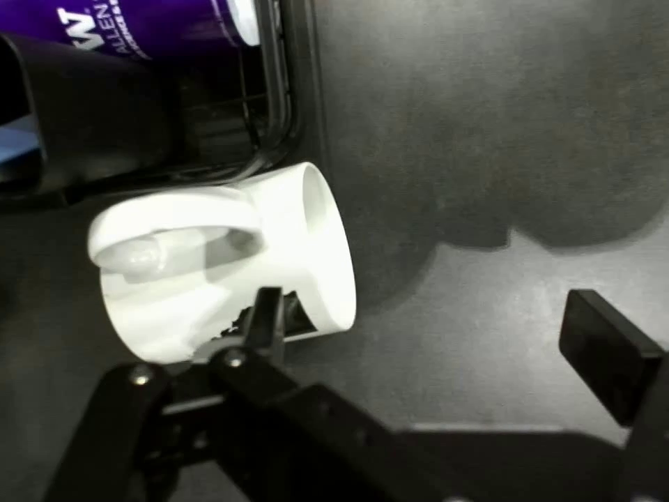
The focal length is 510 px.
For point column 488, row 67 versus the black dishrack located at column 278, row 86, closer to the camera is the black dishrack located at column 278, row 86.
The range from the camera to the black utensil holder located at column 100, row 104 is 0.197 m.
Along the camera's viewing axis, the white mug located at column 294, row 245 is 0.206 m out.
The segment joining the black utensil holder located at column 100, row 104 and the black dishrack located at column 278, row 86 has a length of 0.071 m.
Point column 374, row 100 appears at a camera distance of 0.293 m.
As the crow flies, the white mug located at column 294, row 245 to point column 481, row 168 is 0.132 m.
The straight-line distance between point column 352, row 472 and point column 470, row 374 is 0.234 m.
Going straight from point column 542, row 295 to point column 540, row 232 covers 0.035 m.
